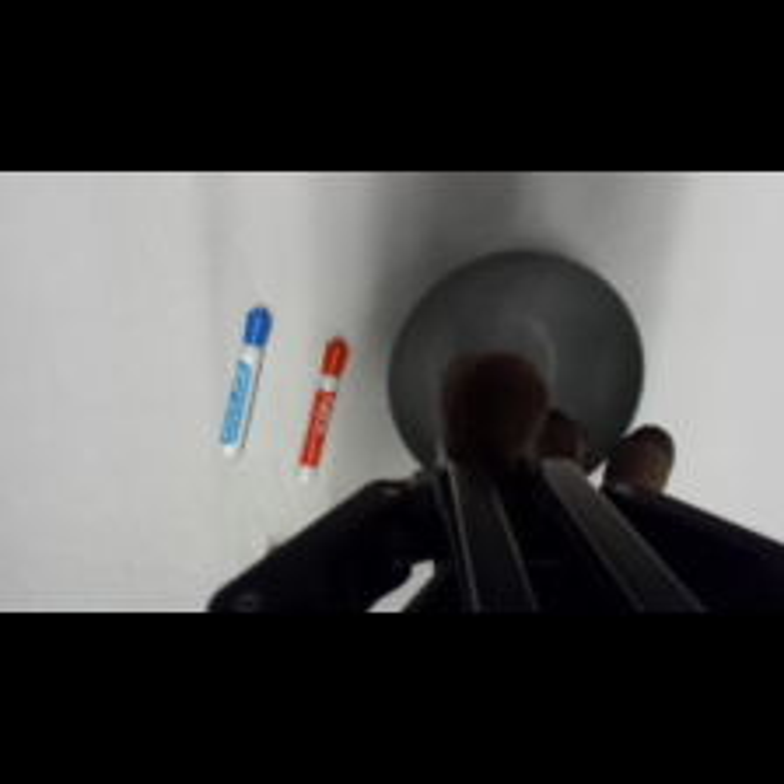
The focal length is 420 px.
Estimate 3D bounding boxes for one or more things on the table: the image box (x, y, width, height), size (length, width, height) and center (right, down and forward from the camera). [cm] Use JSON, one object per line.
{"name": "red marker", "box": [298, 340, 52, 143], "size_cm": [12.2, 1.9, 1.6], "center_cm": [-5.7, 1.7, 35.2]}
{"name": "blue marker", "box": [220, 308, 53, 150], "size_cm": [12.4, 2.2, 1.5], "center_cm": [-12.0, -0.6, 34.8]}

